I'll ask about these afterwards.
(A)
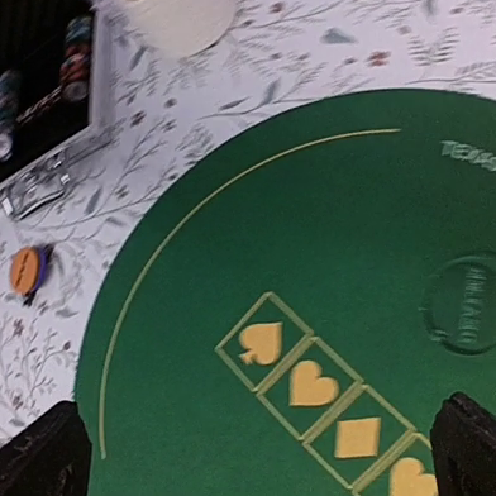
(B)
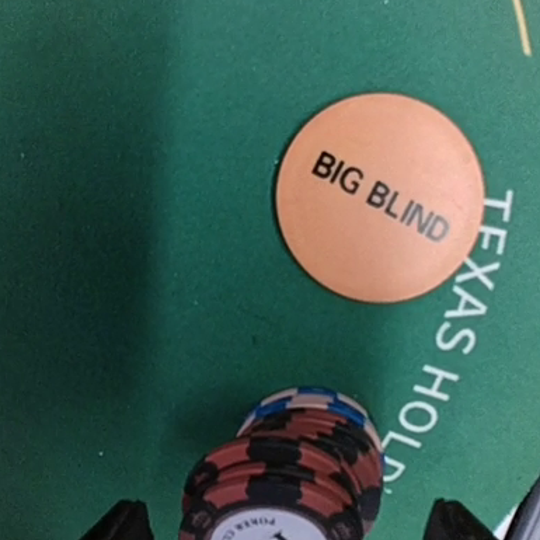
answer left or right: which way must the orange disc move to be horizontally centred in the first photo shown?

Right

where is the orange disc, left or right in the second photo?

Right

